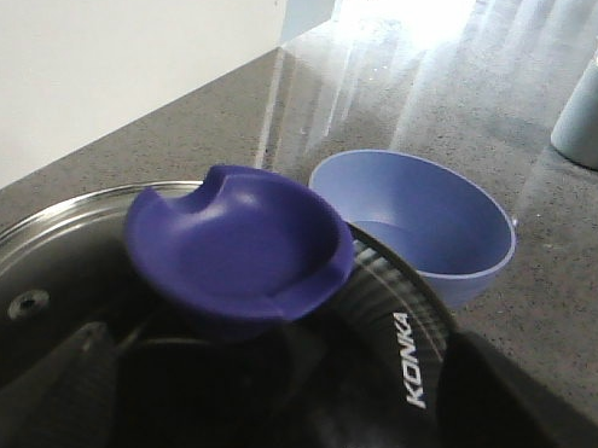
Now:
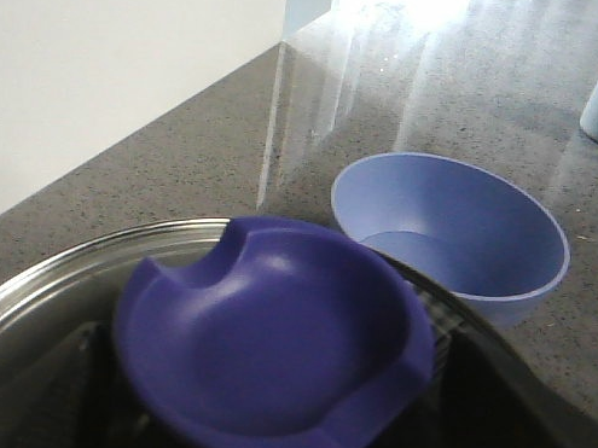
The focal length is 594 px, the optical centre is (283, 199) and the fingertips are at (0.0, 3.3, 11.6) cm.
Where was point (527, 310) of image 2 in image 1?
[473, 291]
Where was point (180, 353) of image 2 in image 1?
[170, 251]
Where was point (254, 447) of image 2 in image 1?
[218, 303]
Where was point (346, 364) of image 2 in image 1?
[291, 267]
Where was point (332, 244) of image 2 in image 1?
[289, 189]
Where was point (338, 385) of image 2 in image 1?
[284, 279]
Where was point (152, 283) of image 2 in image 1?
[152, 203]
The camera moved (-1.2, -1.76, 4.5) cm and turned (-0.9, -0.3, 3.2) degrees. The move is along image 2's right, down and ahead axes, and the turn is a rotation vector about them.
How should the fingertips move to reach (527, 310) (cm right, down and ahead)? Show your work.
In image 1: (473, 291)
Lens distortion: small
Corrected for the turn = (473, 291) rotated by (0.9, 0.3, -3.2) degrees = (481, 271)
Parallax in x = 481 - 527 = -46 px
Pixels from centre = 481 - 283 = 198 px
Depth = (focal length · move right - pixels from centre · move ahead) / parallax = (594 · (-1.2) - 198 · 4.5) / (-46) = (-712.8 - 891) / (-46) = -1603.8 / (-46) = 34.9 cm
Right of the camera = (x - centre x) · depth / focal length = (527 - 283) · 34.9 / 594 = 14.3 cm
Down from the camera = (y - centre y) · depth / focal length = (310 - 199) · 34.9 / 594 = 6.5 cm
Offset = (right, down, depth) - fingertips = (14.3, 6.5, 34.9) - (0.0, 3.3, 11.6) = (14.3, 3.2, 23.3) cm
Between the fingers? no
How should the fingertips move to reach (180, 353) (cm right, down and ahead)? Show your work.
In image 1: (170, 251)
Lens distortion: small
Corrected for the turn = (170, 251) rotated by (0.9, 0.3, -3.2) degrees = (176, 248)
Parallax in y = 248 - 353 = -105 px
Pixels from centre = 248 - 199 = 49 px
Depth = (focal length · move down - pixels from centre · move ahead) / parallax = (594 · (-1.76) - 49 · 4.5) / (-105) = (-1045.44 - 220.5) / (-105) = -1265.94 / (-105) = 12.1 cm
Right of the camera = (x - centre x) · depth / focal length = (180 - 283) · 12.1 / 594 = -2.1 cm
Down from the camera = (y - centre y) · depth / focal length = (353 - 199) · 12.1 / 594 = 3.1 cm
Offset = (right, down, depth) - fingertips = (-2.1, 3.1, 12.1) - (0.0, 3.3, 11.6) = (-2.1, -0.2, 0.5) cm
Between the fingers? maybe
